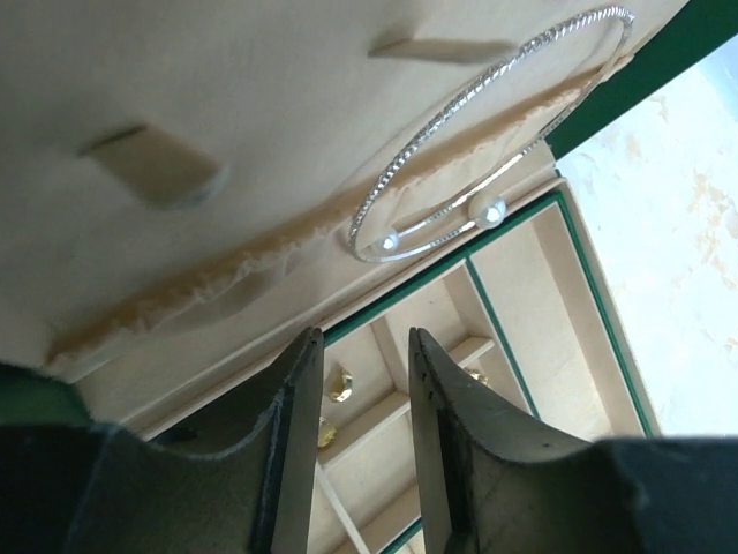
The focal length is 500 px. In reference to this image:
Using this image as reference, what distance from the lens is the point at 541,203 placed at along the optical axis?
9.36 inches

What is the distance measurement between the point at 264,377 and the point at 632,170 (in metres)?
0.35

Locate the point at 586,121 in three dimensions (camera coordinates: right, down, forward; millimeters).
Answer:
(94, -67, 214)

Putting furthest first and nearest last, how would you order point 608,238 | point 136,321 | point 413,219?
point 608,238
point 413,219
point 136,321

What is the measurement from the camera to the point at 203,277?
103mm

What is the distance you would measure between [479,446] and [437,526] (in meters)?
0.04

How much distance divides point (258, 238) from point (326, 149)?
0.03 meters

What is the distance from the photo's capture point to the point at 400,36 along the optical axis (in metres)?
0.08

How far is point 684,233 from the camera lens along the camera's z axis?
39.0 cm

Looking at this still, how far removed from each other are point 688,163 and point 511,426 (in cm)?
41.1

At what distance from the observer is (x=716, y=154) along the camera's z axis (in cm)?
41.6

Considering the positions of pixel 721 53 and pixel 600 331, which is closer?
pixel 600 331

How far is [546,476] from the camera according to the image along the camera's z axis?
0.04 meters

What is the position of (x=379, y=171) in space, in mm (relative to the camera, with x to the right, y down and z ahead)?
(2, -24, 113)

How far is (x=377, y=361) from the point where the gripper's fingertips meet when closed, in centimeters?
5.1

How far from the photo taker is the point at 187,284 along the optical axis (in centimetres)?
10.2

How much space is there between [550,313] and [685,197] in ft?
0.72

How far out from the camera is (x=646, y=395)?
26.6 centimetres

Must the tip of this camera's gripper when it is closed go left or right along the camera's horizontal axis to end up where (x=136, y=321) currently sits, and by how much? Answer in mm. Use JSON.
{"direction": "left", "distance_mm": 45}

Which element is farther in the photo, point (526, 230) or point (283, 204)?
point (526, 230)

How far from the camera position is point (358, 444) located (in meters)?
0.19

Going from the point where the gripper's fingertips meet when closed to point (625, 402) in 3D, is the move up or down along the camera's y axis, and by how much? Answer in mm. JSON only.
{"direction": "down", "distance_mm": 48}

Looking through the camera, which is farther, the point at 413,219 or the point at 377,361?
the point at 377,361

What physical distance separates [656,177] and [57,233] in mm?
411

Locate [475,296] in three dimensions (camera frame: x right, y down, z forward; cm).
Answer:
(4.6, 0.8, 21.7)

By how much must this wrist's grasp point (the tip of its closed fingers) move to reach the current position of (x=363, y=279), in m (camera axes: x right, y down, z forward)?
(0.000, -0.018, 0.014)

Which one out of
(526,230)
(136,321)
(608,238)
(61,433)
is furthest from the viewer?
(608,238)
